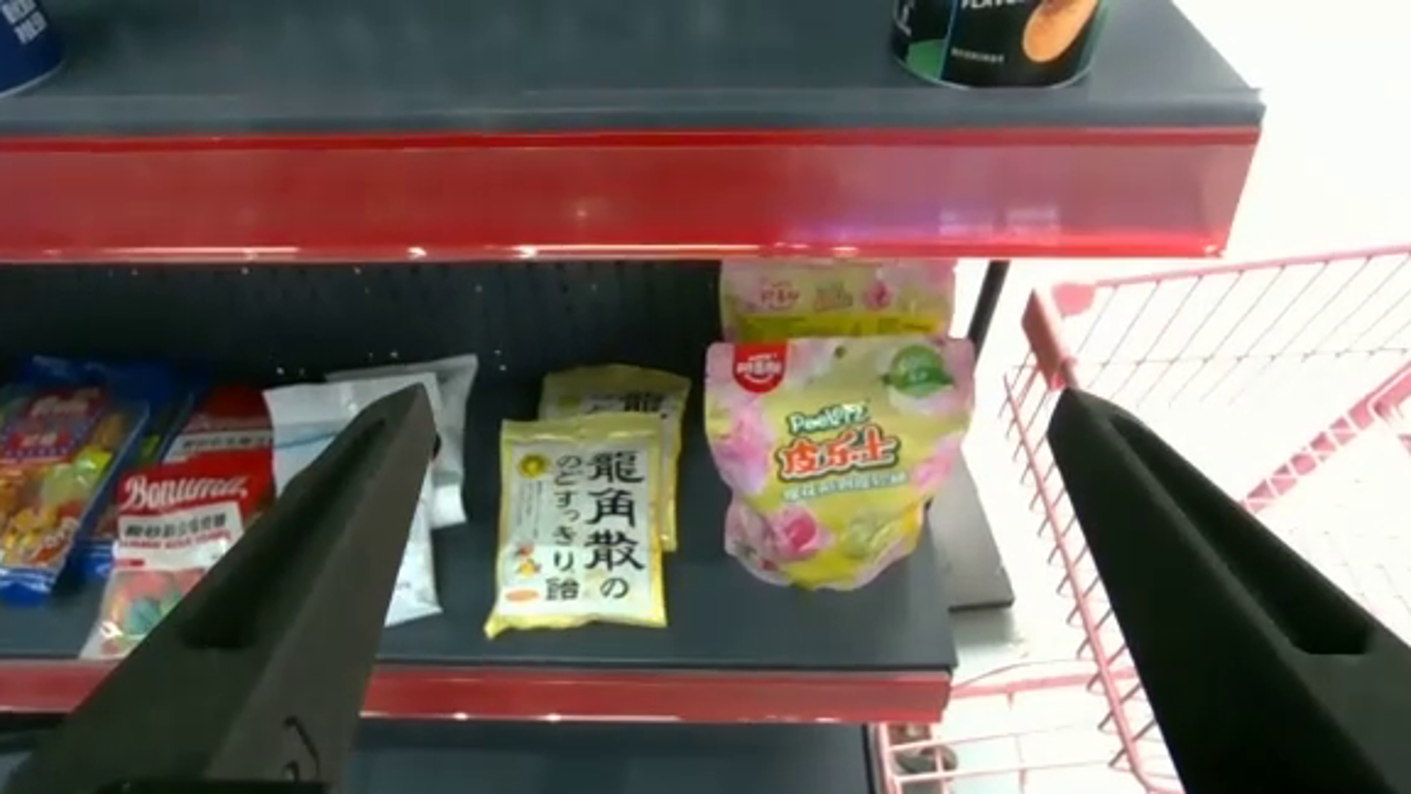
Query: Check whether the width of the yellow packet @ 576,567 is under 30cm. (Y/N)
Result: Y.
Query: Depth reading at the yellow packet @ 576,567, in cm? Just the number.
Result: 60.5
